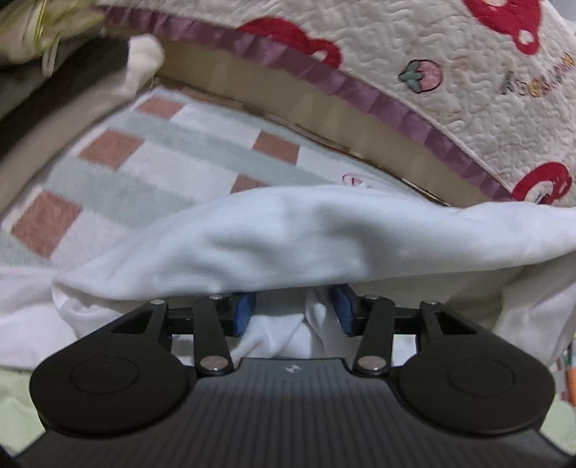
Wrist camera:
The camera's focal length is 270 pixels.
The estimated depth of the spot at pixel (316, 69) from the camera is 38.8 cm.
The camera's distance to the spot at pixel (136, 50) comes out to 31.5 cm.
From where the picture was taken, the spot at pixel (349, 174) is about 42.7 cm away.
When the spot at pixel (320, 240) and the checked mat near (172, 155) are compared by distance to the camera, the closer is the spot at pixel (320, 240).
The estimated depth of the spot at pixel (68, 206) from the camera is 19.7 cm.
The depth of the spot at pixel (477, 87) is 34.0 cm.
